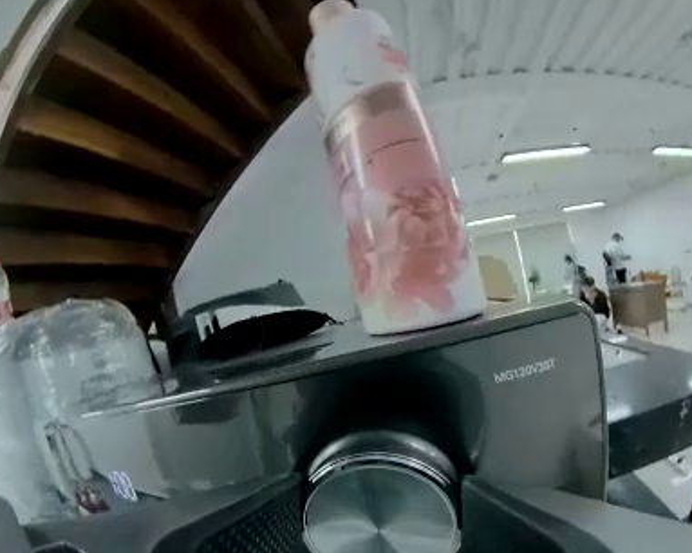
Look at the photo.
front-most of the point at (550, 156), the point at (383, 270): the point at (383, 270)
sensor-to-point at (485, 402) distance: 87 mm
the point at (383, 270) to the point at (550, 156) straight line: 3892 mm
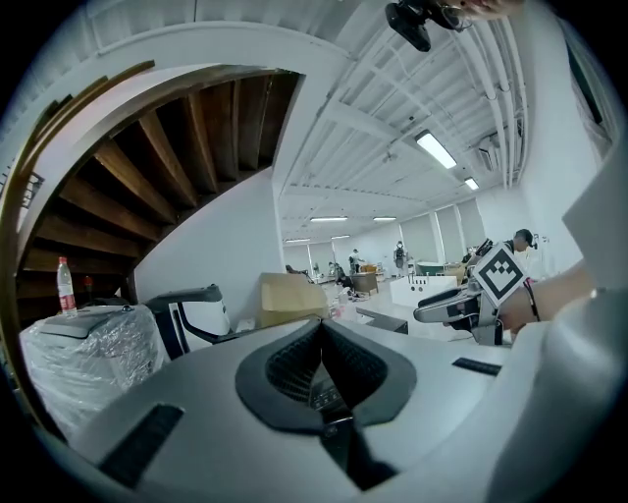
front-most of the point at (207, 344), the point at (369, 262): the point at (207, 344)
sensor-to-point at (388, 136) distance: 1294 mm
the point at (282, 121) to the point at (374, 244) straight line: 5464 mm
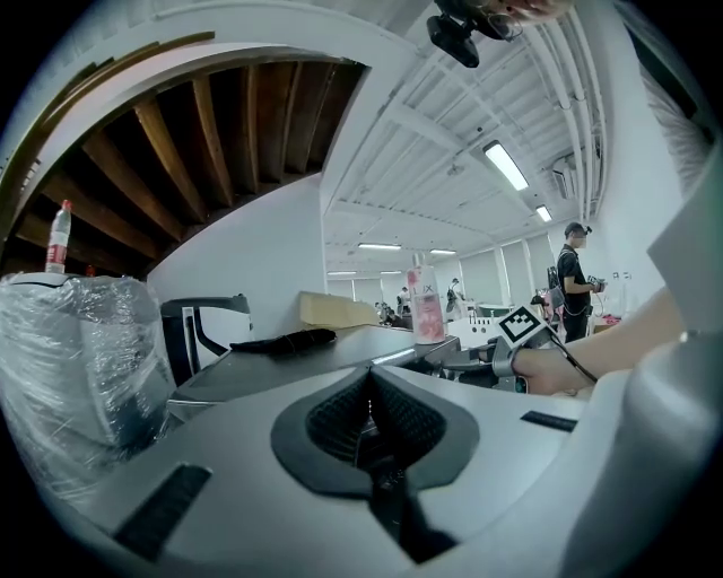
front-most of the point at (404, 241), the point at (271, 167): the point at (271, 167)
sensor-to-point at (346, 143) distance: 1257 mm
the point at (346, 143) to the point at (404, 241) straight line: 3434 mm
